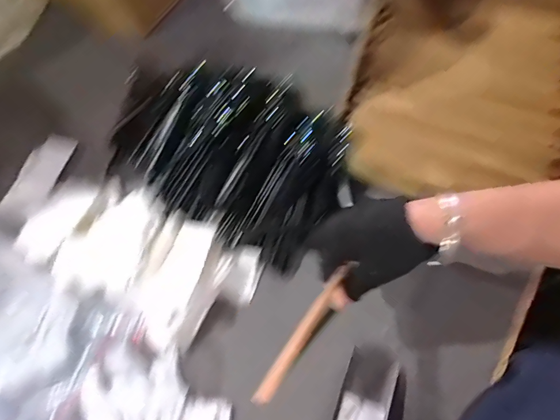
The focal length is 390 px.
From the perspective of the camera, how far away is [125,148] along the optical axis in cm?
54.3

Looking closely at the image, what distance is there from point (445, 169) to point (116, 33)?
601 millimetres

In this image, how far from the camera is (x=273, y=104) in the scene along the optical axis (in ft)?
1.60

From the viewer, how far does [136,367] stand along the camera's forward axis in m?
0.45

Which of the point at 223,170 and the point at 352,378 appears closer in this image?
the point at 352,378

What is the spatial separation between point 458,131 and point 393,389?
313mm

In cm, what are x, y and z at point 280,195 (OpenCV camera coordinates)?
(0.1, -1.8, 48.1)

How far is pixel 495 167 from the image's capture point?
45.4 cm

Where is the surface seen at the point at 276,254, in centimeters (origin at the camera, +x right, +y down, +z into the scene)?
(-0.4, 5.5, 47.8)

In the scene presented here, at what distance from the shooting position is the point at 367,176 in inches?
19.45

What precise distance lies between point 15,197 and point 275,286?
379mm

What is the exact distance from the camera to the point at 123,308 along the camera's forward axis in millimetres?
465

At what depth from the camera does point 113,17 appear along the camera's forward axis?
671 mm

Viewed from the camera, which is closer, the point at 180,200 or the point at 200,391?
the point at 200,391

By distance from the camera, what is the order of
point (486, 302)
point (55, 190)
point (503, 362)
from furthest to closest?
point (55, 190)
point (486, 302)
point (503, 362)

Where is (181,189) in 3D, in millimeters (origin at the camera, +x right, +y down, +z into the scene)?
(-124, -26, 491)

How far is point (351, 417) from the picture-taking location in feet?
1.35

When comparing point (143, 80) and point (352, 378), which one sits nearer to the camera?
point (352, 378)

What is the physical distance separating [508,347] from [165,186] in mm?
445

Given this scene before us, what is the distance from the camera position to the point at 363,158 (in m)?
0.49

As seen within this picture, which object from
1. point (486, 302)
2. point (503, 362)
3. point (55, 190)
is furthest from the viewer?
point (55, 190)

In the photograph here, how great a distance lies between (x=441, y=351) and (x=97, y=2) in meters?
0.74

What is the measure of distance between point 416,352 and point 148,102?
48.4cm
